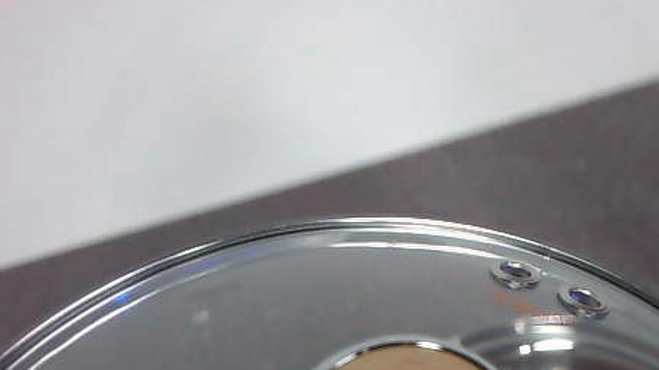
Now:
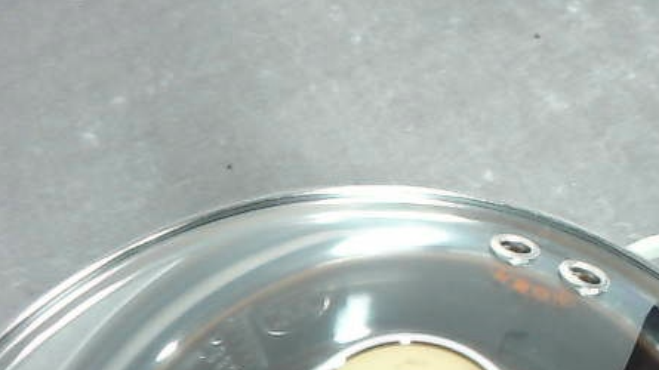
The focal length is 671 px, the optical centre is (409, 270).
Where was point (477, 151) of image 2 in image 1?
hidden
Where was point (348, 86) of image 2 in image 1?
hidden
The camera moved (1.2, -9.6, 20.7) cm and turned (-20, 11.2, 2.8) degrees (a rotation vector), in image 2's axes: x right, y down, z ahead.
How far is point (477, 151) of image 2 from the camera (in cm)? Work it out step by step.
In image 1: hidden, so can't triangulate
Estimated depth ≈ 41.7 cm
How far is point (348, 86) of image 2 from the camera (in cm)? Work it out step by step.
In image 1: hidden, so can't triangulate
Estimated depth ≈ 43.9 cm
